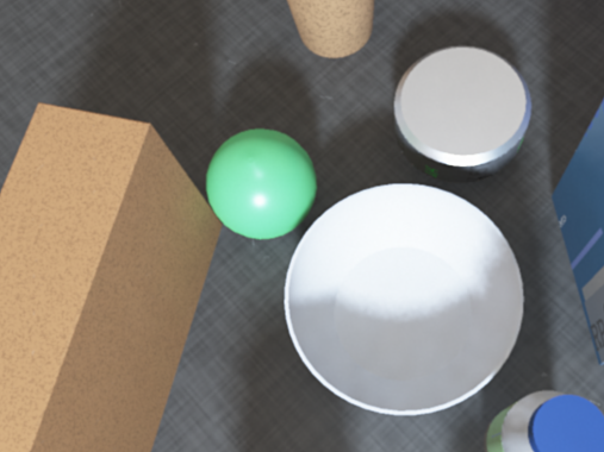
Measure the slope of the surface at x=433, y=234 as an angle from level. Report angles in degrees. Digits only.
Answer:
53
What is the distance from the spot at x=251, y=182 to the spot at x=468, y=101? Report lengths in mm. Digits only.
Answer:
145
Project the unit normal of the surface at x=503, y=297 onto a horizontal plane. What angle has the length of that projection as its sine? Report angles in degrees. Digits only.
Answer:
64
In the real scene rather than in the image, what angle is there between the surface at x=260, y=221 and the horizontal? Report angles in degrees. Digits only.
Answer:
66
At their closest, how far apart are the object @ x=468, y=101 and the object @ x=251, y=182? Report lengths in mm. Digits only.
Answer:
59
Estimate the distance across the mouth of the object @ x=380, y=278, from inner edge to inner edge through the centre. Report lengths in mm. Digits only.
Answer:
126
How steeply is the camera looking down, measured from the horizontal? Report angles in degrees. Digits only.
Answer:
68
